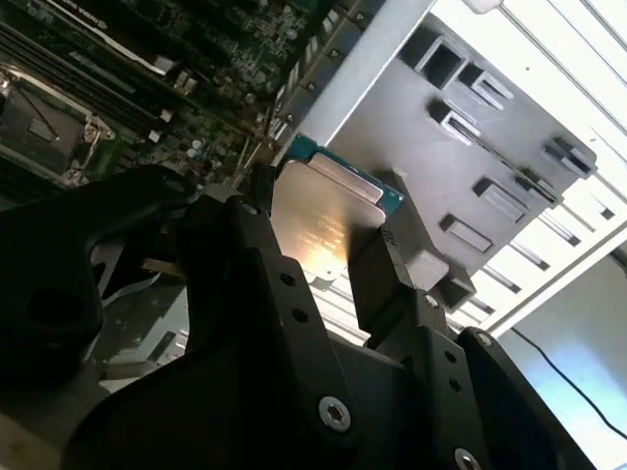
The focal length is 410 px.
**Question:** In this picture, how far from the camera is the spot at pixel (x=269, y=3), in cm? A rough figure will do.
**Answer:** 29 cm

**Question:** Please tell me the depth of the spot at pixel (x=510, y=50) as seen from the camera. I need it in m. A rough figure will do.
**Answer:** 0.34 m

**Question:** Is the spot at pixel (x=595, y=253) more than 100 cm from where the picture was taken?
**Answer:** nope

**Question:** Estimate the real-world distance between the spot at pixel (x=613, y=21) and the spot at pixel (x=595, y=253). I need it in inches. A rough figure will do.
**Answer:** 9 in

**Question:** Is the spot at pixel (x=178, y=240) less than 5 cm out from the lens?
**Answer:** nope

